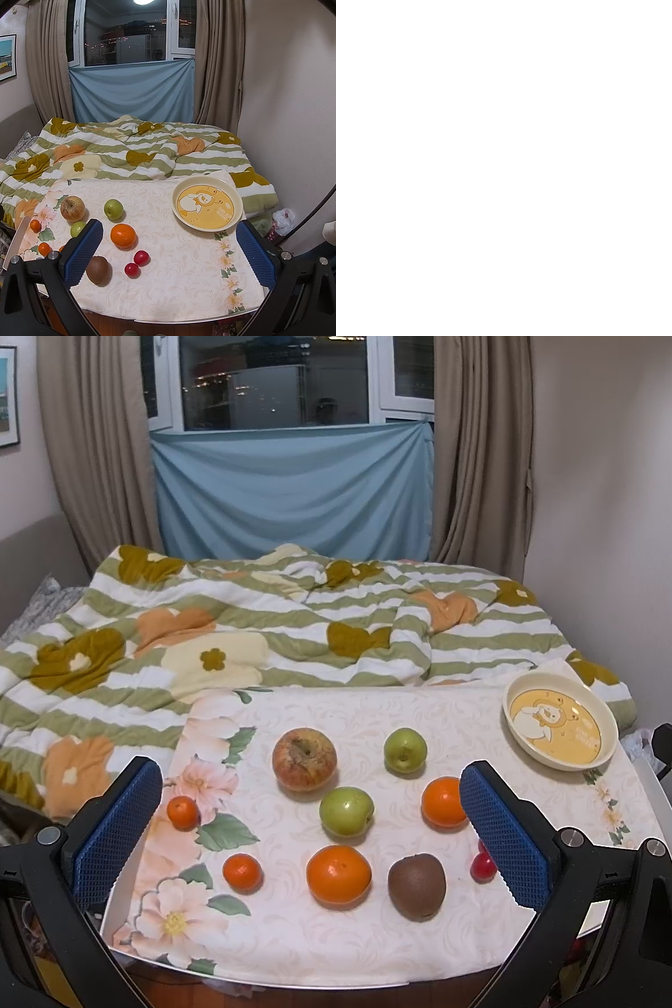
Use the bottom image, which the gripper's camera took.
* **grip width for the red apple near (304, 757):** 7.0 centimetres
